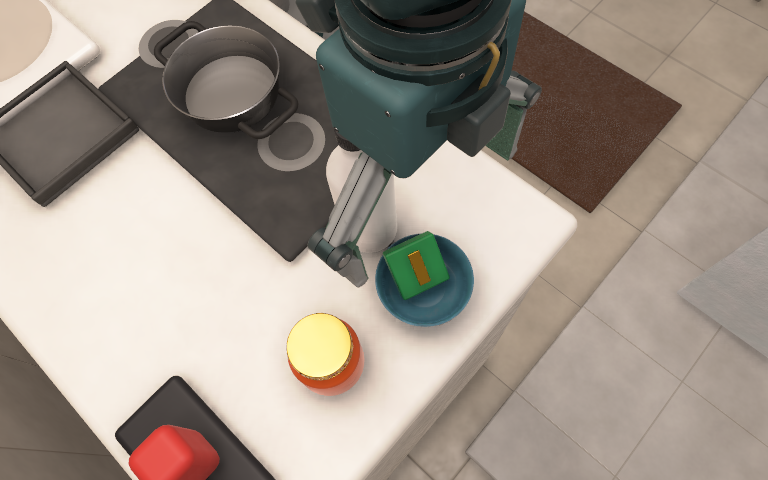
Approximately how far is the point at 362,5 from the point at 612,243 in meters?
1.470

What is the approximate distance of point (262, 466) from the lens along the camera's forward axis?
577 mm

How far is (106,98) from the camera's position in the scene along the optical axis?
2.493 feet

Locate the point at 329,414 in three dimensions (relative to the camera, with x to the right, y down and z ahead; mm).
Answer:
(-59, 190, 605)

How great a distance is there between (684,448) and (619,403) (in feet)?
0.570

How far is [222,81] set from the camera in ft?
2.535

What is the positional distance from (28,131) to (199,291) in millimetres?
356

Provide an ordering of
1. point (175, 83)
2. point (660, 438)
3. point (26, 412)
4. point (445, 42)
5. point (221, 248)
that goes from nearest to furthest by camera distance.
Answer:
point (445, 42), point (221, 248), point (175, 83), point (26, 412), point (660, 438)

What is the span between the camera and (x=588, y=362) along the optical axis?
4.721 feet

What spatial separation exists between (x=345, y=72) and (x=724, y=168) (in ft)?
5.585

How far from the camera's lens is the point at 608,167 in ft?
5.460

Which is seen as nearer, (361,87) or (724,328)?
(361,87)

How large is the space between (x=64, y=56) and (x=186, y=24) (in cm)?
18.8

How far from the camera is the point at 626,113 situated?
1736 mm

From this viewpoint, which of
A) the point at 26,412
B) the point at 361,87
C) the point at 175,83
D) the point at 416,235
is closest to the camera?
the point at 361,87

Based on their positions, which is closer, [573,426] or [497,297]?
[497,297]

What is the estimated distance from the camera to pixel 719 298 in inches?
53.07

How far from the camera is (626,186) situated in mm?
1650

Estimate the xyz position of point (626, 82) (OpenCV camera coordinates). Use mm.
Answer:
(779, -506, 1782)

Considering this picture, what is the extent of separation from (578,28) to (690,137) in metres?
0.528

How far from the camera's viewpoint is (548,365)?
1.441m

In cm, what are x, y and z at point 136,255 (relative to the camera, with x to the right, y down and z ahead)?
(-30.9, 1.9, 69.3)

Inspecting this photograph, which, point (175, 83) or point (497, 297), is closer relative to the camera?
point (497, 297)
